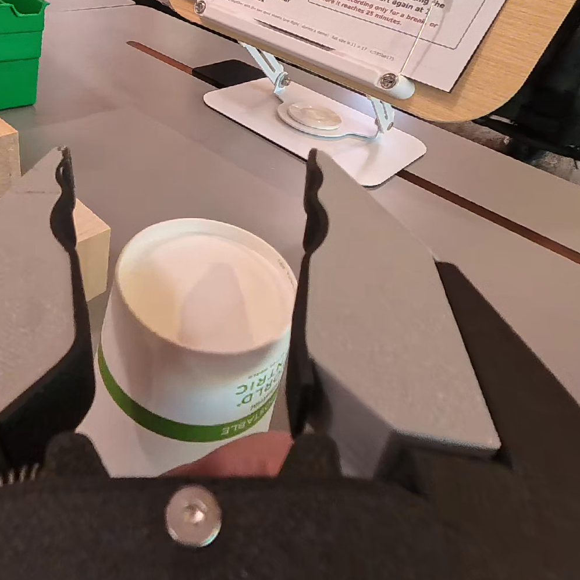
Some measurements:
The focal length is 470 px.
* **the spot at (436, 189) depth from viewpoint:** 0.488 m
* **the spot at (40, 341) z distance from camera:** 0.070 m
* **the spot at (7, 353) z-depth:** 0.067 m
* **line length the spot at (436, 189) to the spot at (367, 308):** 0.433 m
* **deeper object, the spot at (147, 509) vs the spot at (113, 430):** the spot at (113, 430)
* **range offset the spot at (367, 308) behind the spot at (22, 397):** 0.023 m
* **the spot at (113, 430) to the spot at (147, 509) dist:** 0.162 m
